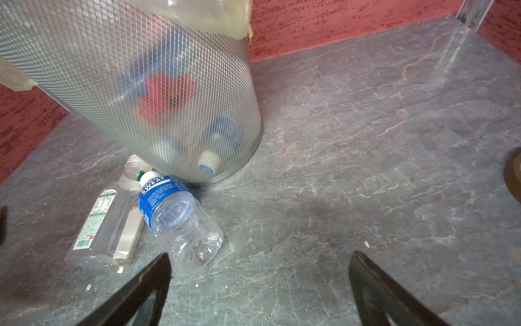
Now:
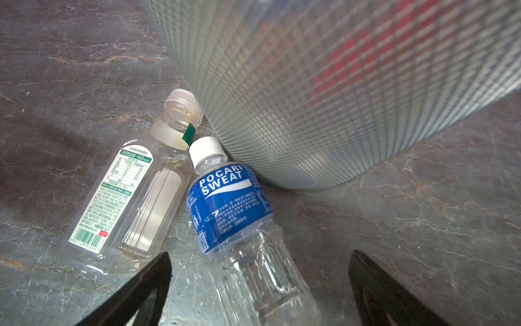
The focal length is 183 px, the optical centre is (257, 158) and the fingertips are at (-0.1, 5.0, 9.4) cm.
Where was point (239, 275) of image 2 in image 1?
[166, 227]
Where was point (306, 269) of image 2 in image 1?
[226, 223]
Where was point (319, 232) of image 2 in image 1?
[232, 199]
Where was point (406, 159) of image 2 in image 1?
[278, 136]
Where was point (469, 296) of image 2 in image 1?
[323, 193]
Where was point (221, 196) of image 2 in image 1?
[151, 190]
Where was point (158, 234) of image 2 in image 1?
[132, 245]
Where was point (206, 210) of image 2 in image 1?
[144, 201]
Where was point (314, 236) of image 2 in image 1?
[229, 203]
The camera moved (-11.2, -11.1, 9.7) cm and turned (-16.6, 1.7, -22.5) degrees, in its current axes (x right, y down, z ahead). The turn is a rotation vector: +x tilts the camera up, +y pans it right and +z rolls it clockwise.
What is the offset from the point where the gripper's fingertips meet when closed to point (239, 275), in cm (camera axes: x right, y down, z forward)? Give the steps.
Match in image 1: (166, 227)
Lens distortion: small
With the camera's turn undone = (166, 227) rotated by (16.6, -1.7, 22.5) degrees = (154, 133)
Shift in y = 133 - 275 = -142 px
Pixels from centre = 133 - 158 = -25 px
Depth = (focal length * move down - pixels from centre * move ahead) / shift = (183 * (-11.1) - (-25) * 9.7) / (-142) = (-2031.3 - (-242.5)) / (-142) = -1788.8 / (-142) = 12.6 cm
Right of the camera ≈ -1.2 cm
Down from the camera ≈ 7.6 cm
From the fingertips = (right, down, depth) - fingertips = (-1.2, 7.6, 12.6) - (-0.1, 5.0, 9.4) = (-1.1, 2.6, 3.2) cm
If I closed now, would that point be between the fingertips? no
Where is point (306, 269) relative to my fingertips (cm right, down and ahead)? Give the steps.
Match in image 1: (226, 223)
Lens distortion: small
With the camera's turn undone = (226, 223) rotated by (16.6, -1.7, 22.5) degrees = (210, 152)
Shift in y = 152 - 269 = -117 px
Pixels from centre = 152 - 158 = -6 px
Depth = (focal length * move down - pixels from centre * move ahead) / shift = (183 * (-11.1) - (-6) * 9.7) / (-117) = (-2031.3 - (-58.2)) / (-117) = -1973.1 / (-117) = 16.9 cm
Right of the camera ≈ 4.5 cm
Down from the camera ≈ 9.7 cm
From the fingertips = (right, down, depth) - fingertips = (4.5, 9.7, 16.9) - (-0.1, 5.0, 9.4) = (4.6, 4.7, 7.5) cm
If I closed now, would that point be between the fingertips? no
